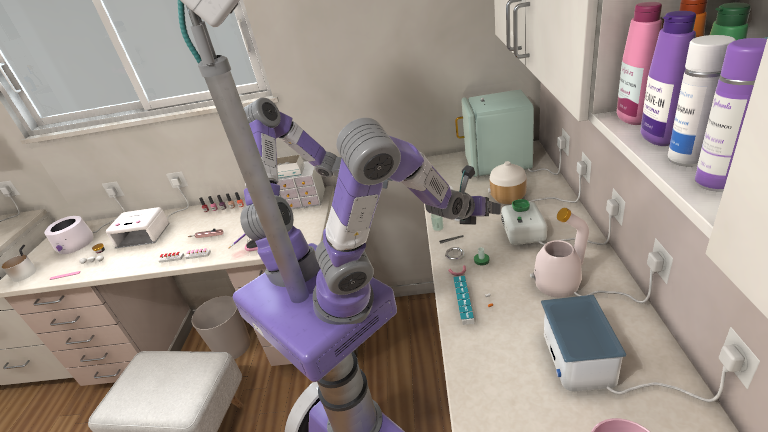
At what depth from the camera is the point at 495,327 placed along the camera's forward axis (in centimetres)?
118.2

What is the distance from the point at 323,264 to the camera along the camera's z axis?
3.288 ft

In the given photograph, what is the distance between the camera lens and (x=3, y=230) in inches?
84.22

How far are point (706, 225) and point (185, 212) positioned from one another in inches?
85.23

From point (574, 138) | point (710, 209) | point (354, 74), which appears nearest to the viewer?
point (710, 209)

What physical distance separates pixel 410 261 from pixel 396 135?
2.450 feet

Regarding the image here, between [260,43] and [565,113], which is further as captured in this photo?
[260,43]

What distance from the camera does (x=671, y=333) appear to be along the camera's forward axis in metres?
1.077

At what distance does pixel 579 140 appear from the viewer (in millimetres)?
1532

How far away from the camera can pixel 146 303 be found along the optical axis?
7.443 feet

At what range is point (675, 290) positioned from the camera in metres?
1.041

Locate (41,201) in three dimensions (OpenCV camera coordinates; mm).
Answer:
(-1739, -74, 2254)

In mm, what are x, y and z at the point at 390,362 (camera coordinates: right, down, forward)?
(32, 726, 2200)

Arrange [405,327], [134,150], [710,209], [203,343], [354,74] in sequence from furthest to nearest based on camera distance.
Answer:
[203,343] > [405,327] > [134,150] > [354,74] > [710,209]

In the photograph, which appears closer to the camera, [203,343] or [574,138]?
[574,138]

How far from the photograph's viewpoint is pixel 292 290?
3.801 ft

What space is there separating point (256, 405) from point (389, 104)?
1544 millimetres

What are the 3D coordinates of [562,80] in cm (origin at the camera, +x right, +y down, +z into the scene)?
(36.3, -27.6, 90.3)

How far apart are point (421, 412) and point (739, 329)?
1386 millimetres

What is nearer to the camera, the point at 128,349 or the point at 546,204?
the point at 546,204

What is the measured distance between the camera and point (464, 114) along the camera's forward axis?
182.6cm

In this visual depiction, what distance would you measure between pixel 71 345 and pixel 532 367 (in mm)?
2158

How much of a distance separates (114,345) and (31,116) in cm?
114.8
